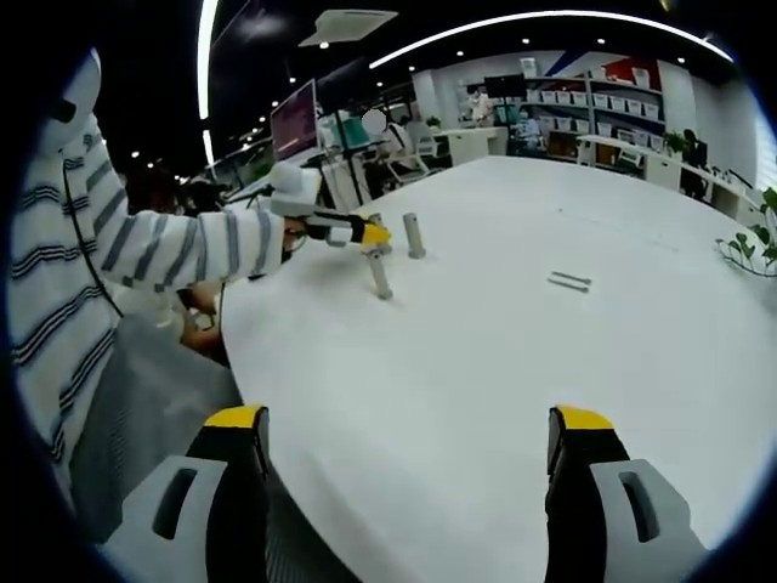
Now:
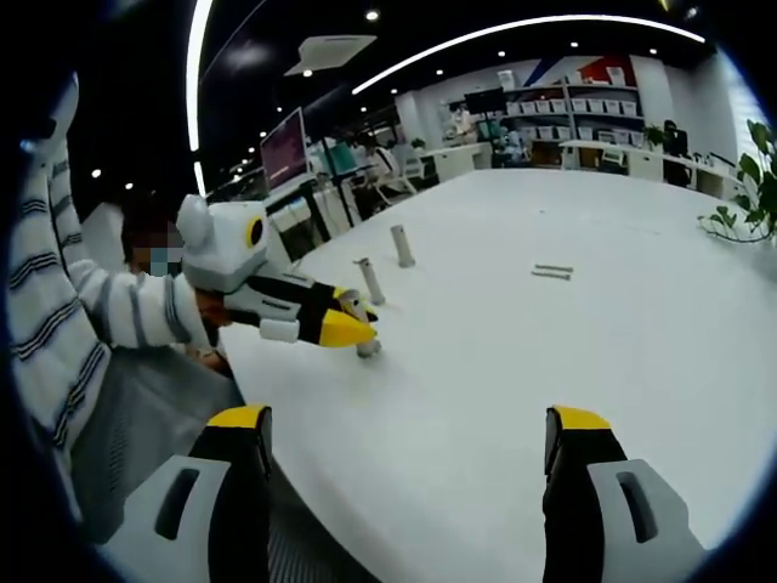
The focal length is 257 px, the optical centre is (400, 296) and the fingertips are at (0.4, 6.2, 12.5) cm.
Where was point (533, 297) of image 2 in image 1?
[547, 306]
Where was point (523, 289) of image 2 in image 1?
[538, 296]
